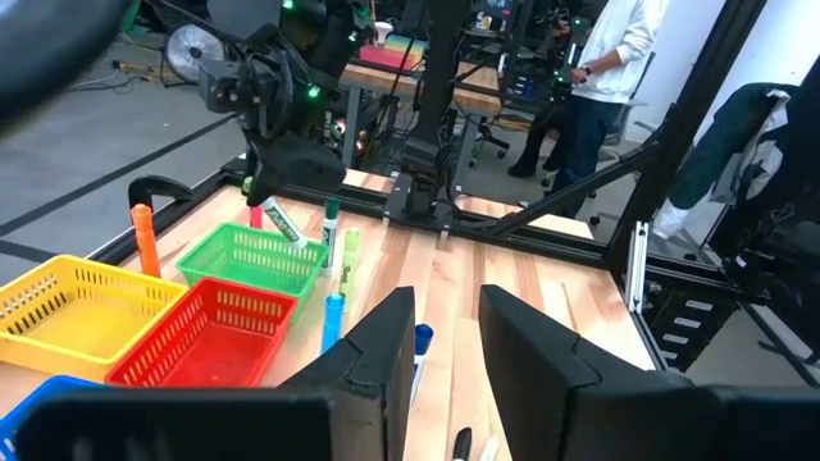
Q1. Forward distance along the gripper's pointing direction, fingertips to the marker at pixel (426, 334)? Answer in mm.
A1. about 215 millimeters

